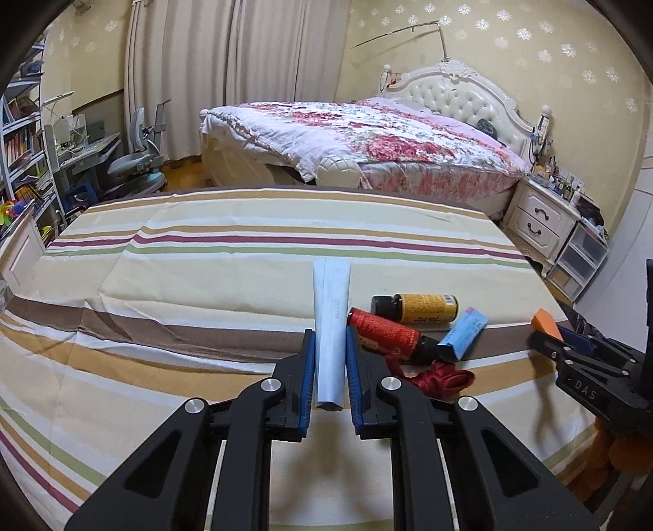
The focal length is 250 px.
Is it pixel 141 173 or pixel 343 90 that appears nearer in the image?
pixel 141 173

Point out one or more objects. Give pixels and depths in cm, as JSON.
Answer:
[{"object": "white tube", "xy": [332, 323], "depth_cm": 12.0}]

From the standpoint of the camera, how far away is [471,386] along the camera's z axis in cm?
15.4

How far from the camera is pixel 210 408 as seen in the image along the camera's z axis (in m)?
0.064

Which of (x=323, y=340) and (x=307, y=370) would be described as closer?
(x=307, y=370)

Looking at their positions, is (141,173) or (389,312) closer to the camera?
(389,312)

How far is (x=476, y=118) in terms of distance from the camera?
1617 millimetres

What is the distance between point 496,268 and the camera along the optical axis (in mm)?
265

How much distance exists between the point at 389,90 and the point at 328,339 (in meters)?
3.085

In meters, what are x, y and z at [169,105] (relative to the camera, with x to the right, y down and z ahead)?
(-1.582, -1.663, 1.665)

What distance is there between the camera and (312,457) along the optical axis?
11.6cm

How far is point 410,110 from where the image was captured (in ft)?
5.847

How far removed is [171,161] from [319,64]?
2.041 meters

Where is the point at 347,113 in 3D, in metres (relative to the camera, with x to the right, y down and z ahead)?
(0.098, -0.920, 1.225)

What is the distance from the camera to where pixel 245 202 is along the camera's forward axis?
320 millimetres

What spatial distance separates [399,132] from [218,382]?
106.1 cm

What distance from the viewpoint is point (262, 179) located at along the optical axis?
2.547ft

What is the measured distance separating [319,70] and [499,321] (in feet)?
10.686
